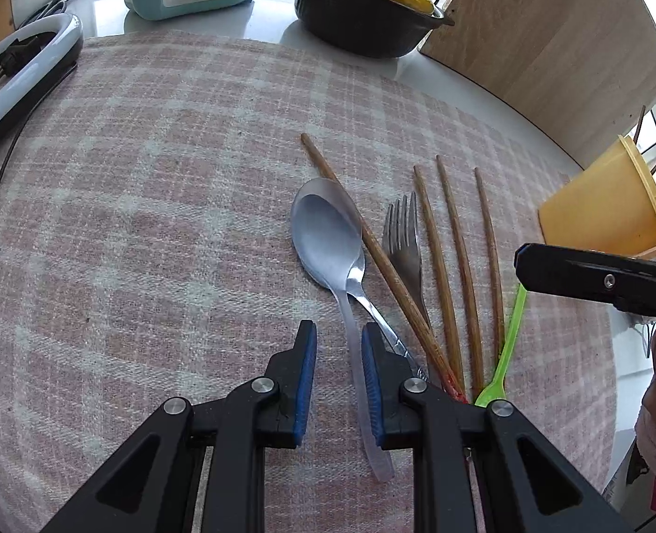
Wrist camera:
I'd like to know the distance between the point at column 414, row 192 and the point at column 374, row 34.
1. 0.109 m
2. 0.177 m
2
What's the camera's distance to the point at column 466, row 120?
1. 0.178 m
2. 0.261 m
2
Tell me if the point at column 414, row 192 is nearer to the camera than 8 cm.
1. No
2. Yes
1
